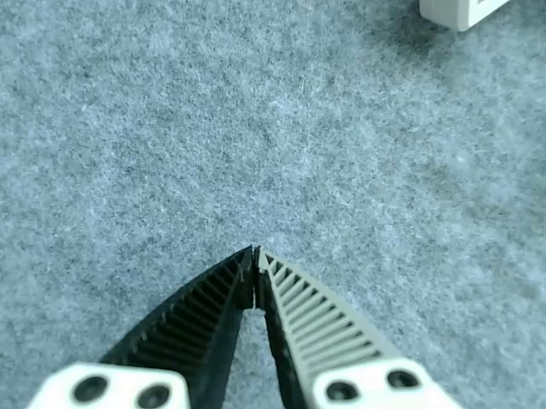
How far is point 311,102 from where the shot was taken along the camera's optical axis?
133 millimetres

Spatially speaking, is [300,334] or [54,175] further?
[54,175]

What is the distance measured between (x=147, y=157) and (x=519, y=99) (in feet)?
0.42

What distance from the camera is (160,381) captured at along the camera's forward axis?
0.227ft

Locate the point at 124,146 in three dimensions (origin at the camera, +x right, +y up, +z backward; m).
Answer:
(-0.051, 0.020, -0.134)

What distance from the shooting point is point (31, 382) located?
0.13 metres

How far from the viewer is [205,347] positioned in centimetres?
8.5

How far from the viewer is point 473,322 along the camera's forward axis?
12.9 cm

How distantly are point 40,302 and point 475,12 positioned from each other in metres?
0.17

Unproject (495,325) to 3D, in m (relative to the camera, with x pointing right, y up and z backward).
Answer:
(0.074, -0.040, -0.129)

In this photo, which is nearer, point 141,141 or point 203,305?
point 203,305

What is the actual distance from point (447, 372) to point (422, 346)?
12 millimetres

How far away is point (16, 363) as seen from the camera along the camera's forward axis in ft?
0.43

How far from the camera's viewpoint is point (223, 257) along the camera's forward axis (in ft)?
0.43

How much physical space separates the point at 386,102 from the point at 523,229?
0.206 feet

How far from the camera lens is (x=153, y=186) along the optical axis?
0.436 feet

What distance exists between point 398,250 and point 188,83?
0.302ft

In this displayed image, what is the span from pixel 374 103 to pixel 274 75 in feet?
0.12

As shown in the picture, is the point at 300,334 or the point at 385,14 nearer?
the point at 300,334

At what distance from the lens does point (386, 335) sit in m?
0.13

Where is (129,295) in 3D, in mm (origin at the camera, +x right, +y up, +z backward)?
(-49, -31, -131)
